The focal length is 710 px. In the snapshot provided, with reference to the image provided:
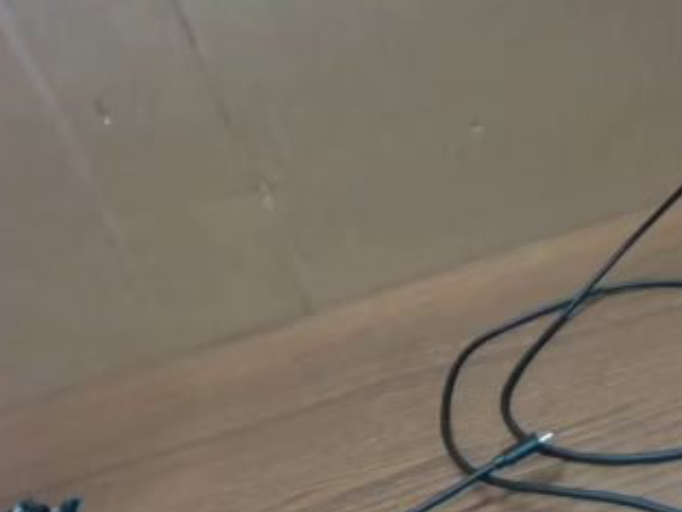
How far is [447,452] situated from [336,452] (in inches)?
3.13

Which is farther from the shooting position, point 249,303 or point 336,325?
point 249,303

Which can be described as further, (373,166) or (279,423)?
(373,166)

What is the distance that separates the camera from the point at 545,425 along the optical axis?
0.385 metres

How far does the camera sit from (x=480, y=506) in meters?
0.349

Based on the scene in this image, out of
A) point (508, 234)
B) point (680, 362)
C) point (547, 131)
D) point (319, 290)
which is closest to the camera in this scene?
point (680, 362)

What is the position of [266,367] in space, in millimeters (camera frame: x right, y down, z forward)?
(-60, 93, 599)

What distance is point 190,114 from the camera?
614 mm

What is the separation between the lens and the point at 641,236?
0.539 m

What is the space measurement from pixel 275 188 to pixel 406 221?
0.117 metres

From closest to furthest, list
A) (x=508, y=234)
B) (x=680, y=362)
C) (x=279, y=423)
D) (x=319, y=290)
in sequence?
(x=680, y=362) → (x=279, y=423) → (x=508, y=234) → (x=319, y=290)

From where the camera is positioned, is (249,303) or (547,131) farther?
(249,303)

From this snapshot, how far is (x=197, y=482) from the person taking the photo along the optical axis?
1.580 feet

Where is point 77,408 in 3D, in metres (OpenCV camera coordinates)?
(-0.239, 0.141, 0.675)

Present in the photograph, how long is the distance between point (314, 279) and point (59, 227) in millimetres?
233

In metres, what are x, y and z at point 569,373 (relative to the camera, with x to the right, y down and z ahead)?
(0.140, 0.072, 0.418)

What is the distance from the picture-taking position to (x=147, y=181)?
64.3 centimetres

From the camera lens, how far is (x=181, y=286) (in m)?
0.677

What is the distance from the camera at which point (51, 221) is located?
66.8cm

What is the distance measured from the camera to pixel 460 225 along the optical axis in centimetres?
61.8

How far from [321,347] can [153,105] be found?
9.65 inches

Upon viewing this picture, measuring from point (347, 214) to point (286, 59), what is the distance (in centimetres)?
13.8

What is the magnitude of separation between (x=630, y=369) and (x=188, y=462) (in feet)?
1.015
